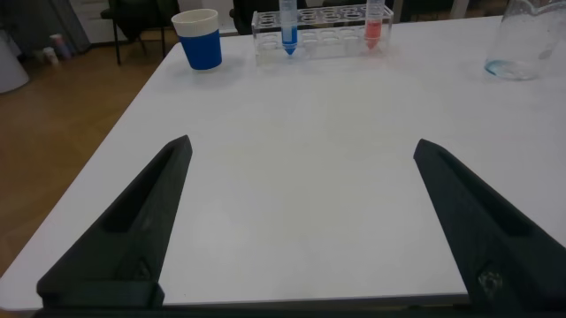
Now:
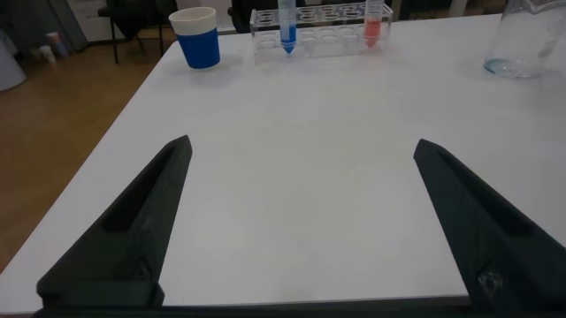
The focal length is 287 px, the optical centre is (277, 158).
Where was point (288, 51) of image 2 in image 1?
[290, 53]
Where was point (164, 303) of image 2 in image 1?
[165, 302]
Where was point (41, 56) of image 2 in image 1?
[44, 57]
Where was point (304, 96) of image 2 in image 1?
[305, 97]
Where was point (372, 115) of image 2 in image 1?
[373, 116]
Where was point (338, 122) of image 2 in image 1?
[338, 123]
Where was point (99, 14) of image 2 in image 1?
[102, 16]
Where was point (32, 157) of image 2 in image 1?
[34, 158]
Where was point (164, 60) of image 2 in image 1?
[166, 61]
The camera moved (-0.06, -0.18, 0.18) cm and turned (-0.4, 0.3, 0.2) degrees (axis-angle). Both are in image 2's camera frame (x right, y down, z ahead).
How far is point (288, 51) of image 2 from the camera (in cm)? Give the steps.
Same point in image 1: (290, 53)
Lens distortion: small
With the camera's turn undone = (290, 53) rotated by (0.4, -0.3, -0.2) degrees = (288, 51)
Disparity in x = 288 - 288 = 0 px, too small to triangulate
Estimated depth ≈ 51.7 cm
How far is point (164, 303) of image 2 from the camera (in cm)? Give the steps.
Same point in image 1: (165, 302)
Lens distortion: small
With the camera's turn undone = (165, 302) rotated by (0.4, -0.3, -0.2) degrees = (164, 300)
Disparity in y = 300 - 303 = -3 px, too small to triangulate
Estimated depth ≈ 22.0 cm
